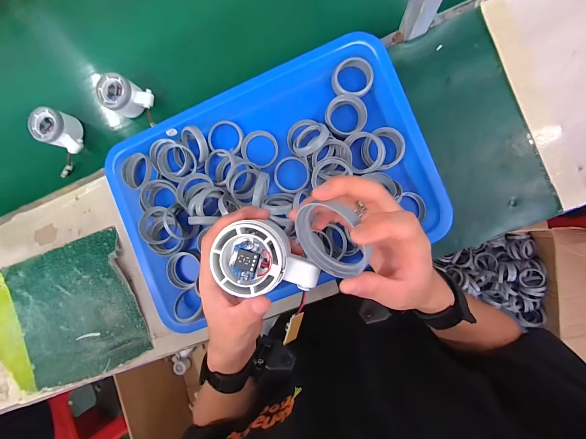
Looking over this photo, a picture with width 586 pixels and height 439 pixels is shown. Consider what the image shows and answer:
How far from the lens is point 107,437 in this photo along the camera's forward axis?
0.956 m

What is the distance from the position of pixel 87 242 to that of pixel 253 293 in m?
0.453

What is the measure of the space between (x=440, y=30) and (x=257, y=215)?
422mm

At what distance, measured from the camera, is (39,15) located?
0.590 meters

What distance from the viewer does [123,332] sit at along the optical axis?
496mm

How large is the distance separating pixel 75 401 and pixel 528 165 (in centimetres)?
187.1

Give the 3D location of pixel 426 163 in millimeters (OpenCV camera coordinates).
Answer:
(190, -79, 398)

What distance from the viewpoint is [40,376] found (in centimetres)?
52.2

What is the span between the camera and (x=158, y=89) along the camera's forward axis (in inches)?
33.64

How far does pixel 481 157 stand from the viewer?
422mm

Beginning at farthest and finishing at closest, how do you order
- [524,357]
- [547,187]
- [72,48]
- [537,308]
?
[537,308] → [72,48] → [547,187] → [524,357]

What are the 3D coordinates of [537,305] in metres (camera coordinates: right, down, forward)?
(0.719, 0.255, 0.824)

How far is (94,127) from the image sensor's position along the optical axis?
0.946 metres

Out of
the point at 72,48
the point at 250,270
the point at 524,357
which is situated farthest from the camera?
the point at 72,48

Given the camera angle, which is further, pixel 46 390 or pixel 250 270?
pixel 46 390

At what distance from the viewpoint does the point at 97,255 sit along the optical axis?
502 mm

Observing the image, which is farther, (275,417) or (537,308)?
(537,308)

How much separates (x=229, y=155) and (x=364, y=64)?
246mm

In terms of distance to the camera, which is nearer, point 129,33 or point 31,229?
point 31,229

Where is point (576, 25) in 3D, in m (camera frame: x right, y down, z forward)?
(0.409, -0.280, 0.405)

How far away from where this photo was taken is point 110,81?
0.457m

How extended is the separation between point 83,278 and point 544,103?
0.809 m

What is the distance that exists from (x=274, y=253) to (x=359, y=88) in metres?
0.353
